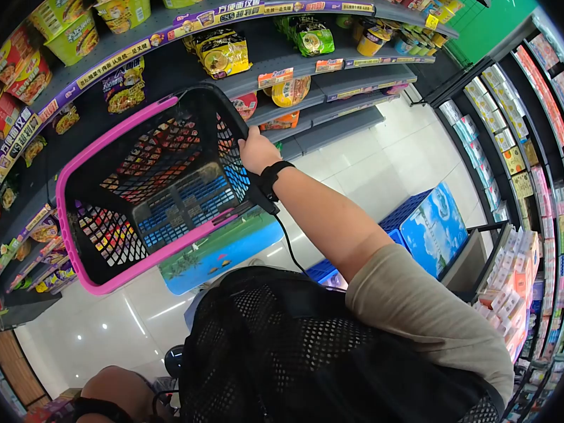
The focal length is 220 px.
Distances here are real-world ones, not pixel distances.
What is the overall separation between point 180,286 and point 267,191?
0.702 meters

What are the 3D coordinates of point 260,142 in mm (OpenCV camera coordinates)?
(-44, -144, 436)

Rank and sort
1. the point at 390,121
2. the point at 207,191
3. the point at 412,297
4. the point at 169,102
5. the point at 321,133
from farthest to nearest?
the point at 390,121 → the point at 321,133 → the point at 207,191 → the point at 169,102 → the point at 412,297

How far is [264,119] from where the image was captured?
0.868 m

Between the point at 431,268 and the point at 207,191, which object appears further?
the point at 431,268

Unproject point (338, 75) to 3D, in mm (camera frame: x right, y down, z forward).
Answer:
(290, -689, 915)

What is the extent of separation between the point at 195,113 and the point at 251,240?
1.842ft

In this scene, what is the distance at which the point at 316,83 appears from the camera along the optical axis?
890mm

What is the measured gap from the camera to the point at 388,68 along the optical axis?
1.009 meters

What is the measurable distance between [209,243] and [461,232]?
5.792 ft

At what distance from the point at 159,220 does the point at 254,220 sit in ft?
1.367

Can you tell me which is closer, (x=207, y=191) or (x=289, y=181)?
(x=289, y=181)

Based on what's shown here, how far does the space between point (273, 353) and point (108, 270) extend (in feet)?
1.928

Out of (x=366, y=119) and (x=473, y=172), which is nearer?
(x=366, y=119)

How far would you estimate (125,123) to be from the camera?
41.0 centimetres

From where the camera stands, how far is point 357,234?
0.917 feet

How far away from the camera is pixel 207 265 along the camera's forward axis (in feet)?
2.838

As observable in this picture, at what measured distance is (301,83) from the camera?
0.775m

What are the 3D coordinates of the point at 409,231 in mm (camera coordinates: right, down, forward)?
(779, 122, 1153)

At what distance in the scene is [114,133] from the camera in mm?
400

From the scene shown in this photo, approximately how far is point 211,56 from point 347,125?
52.04 inches

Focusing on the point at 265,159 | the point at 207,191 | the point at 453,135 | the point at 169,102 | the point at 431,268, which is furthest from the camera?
the point at 453,135

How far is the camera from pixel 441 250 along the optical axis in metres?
1.197
